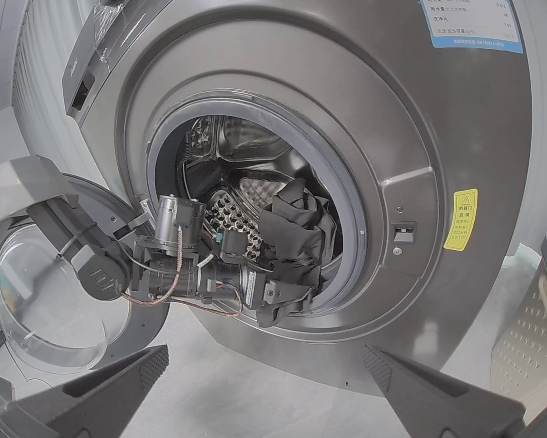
Q: Give me the depth of the point at [150, 227]. (Unit: centimeters) Leave out the unit.
A: 35.0
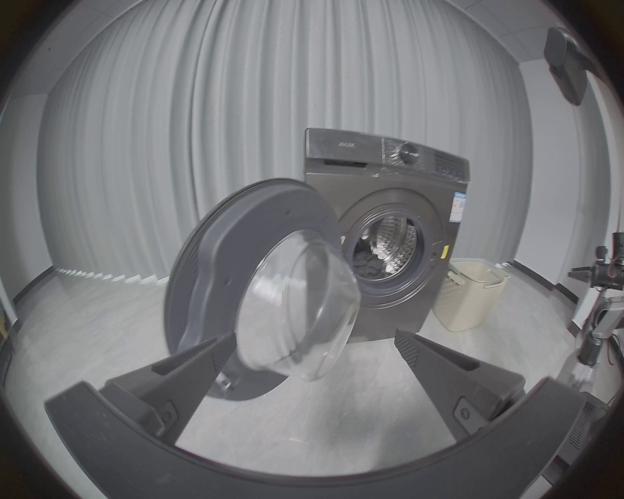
Q: Give me the depth of the point at [344, 291]. (Unit: centimeters) Leave out the unit.
A: 32.7
